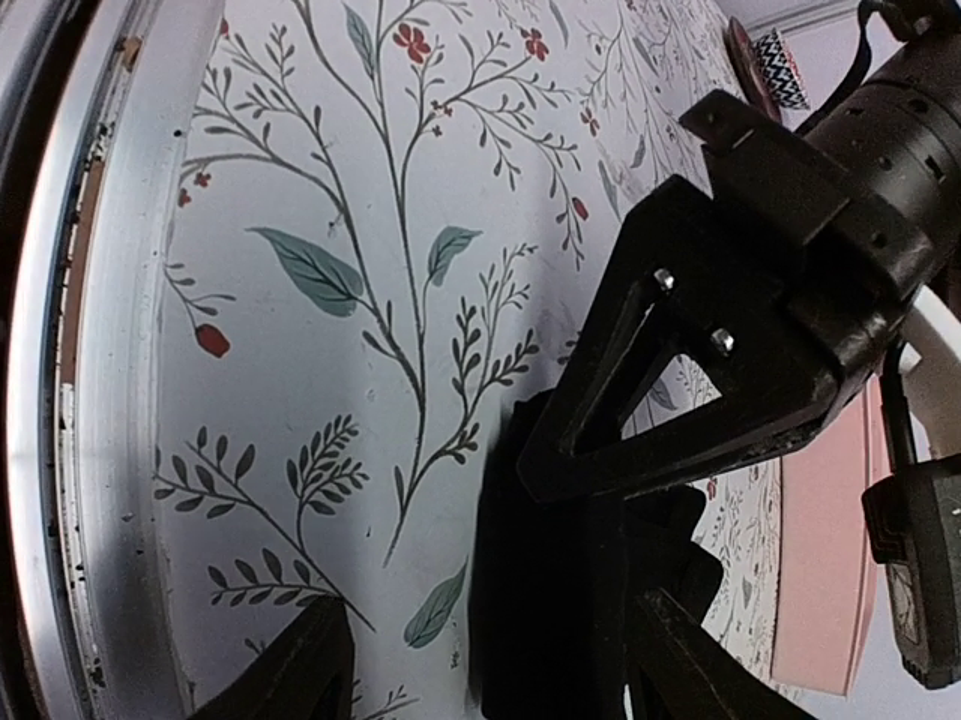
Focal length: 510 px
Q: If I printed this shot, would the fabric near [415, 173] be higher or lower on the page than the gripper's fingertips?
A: Higher.
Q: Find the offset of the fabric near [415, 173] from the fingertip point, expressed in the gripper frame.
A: Left: 2.2cm; up: 7.4cm; forward: 9.5cm.
